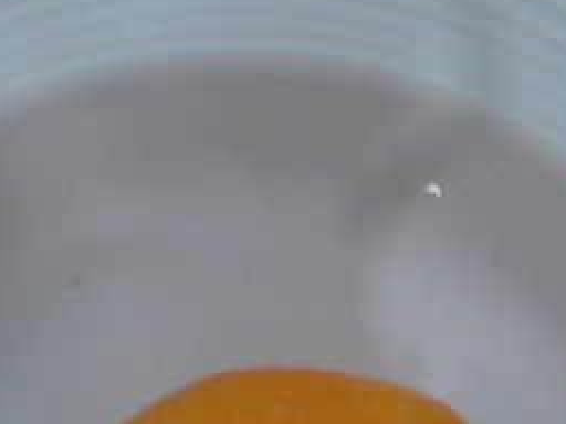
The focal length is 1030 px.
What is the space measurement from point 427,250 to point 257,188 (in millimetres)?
29

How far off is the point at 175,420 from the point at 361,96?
0.053 meters

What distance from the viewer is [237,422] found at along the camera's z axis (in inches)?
5.58

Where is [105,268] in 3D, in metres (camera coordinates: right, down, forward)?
(-0.028, 0.009, 0.162)

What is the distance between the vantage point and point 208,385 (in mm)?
154

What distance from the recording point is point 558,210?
0.155 metres

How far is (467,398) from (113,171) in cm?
6.8

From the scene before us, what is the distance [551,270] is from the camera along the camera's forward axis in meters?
0.161

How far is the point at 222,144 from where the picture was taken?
0.153m

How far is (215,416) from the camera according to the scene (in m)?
0.144

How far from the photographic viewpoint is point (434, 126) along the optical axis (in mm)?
151

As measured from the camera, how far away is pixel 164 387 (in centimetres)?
16.7

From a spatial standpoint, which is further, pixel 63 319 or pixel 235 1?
pixel 63 319

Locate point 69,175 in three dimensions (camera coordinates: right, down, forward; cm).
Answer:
(-3.2, -0.5, 15.1)

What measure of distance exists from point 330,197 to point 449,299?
0.026 metres

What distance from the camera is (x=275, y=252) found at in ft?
0.540

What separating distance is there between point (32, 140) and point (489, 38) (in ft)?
0.218

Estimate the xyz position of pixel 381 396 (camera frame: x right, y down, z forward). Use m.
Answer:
(0.014, 0.026, 0.152)

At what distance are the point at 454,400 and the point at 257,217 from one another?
44mm
